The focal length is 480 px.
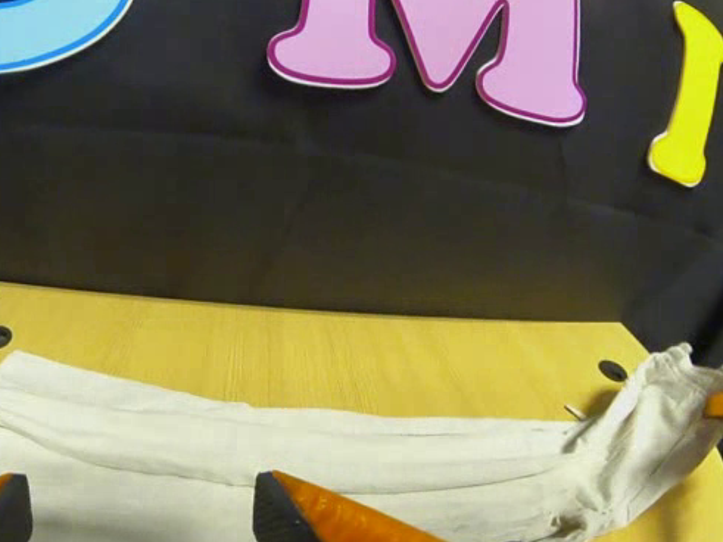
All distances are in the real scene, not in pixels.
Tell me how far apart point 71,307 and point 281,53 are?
45.0 cm

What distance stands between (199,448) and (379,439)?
0.175 m

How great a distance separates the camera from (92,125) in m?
0.377

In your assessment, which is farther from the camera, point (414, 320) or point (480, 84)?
point (414, 320)

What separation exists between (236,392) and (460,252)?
33.0 cm

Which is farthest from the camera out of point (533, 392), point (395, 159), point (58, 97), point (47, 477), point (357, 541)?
point (533, 392)

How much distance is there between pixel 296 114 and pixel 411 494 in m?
0.407

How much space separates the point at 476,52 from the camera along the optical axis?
1.390 feet

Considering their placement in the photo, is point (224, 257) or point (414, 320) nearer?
point (224, 257)

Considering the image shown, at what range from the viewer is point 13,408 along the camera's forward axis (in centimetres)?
33.4

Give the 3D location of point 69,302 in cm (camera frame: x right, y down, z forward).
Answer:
(-38.3, 5.0, 53.7)

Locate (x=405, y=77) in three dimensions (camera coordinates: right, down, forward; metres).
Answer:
(0.059, -0.204, 0.426)

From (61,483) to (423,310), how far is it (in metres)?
0.507

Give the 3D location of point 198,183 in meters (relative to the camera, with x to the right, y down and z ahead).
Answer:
(-0.163, -0.103, 0.454)

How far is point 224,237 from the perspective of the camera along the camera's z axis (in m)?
0.516

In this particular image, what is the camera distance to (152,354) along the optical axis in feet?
1.609

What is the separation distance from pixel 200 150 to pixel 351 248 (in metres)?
0.218

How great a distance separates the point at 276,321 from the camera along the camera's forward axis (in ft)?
2.002

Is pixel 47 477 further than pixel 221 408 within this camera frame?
No

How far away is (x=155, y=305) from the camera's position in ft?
1.907

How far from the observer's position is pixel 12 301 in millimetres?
507

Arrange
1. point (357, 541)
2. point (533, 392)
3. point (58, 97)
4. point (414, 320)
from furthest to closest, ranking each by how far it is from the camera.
point (414, 320), point (533, 392), point (58, 97), point (357, 541)

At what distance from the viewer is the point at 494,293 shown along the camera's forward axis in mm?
663
